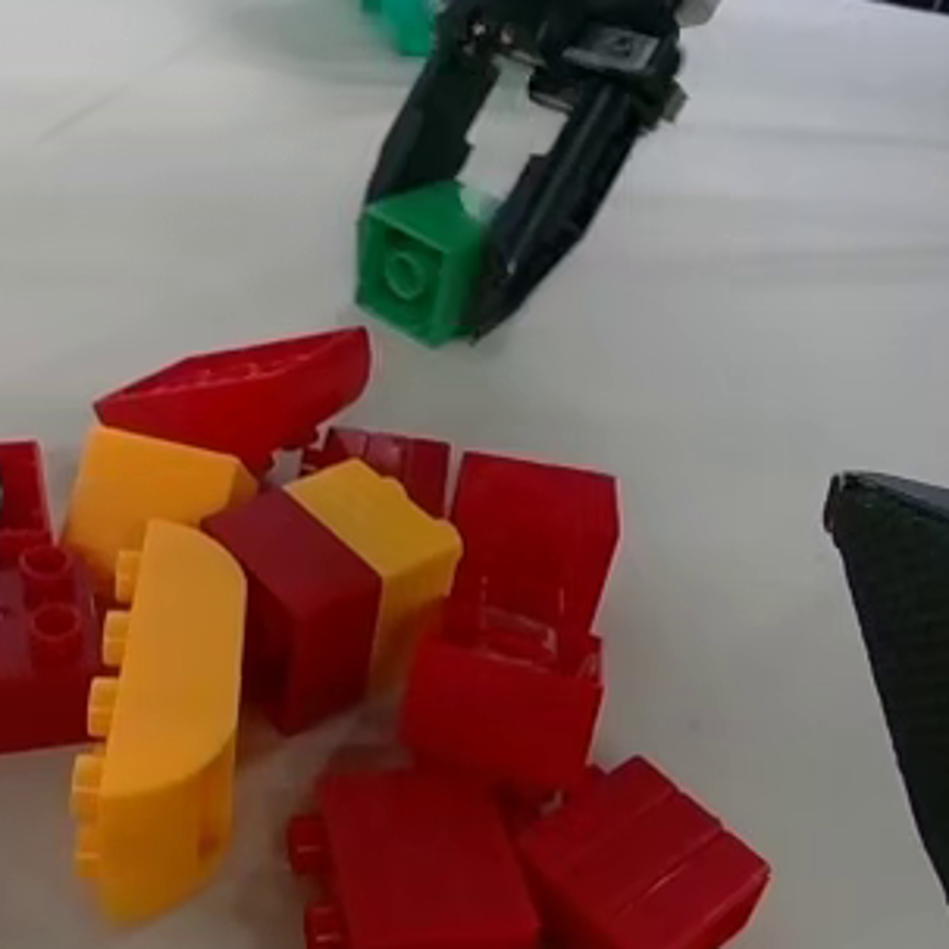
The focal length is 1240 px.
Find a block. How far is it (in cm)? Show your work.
Pixel: (427, 258)
Endpoints: (402, 331), (429, 186)
Span in the image = sqrt((429 - 402)**2 + (331 - 186)**2) = 147 px
True span ~ 4.0 cm
Depth = focal length * true span / span in the image = 1240 * 4.0 / 147 = 33.7 cm
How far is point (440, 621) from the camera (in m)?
0.227
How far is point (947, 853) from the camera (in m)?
0.084
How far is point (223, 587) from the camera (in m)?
0.218
